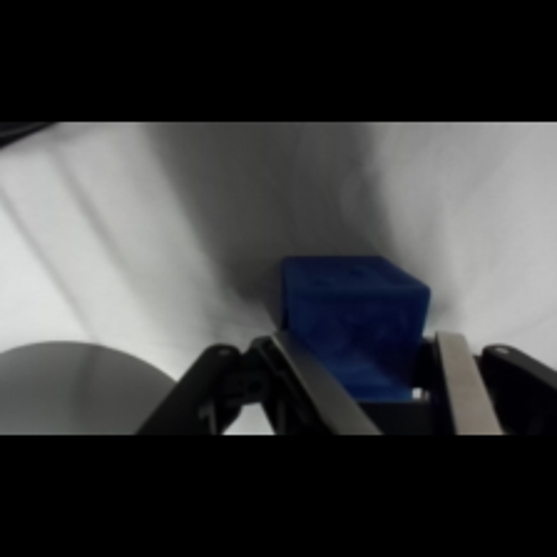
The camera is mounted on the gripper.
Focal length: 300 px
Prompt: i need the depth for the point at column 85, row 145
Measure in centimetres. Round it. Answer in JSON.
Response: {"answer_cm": 14}

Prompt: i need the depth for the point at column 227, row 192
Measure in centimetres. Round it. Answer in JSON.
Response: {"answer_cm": 15}

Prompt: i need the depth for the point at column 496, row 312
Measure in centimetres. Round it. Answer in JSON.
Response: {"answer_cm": 18}

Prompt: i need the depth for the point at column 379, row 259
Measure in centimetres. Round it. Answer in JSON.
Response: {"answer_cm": 15}

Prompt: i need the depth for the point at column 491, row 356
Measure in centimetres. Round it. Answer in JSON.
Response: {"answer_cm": 11}

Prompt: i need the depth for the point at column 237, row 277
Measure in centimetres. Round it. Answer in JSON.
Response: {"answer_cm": 16}

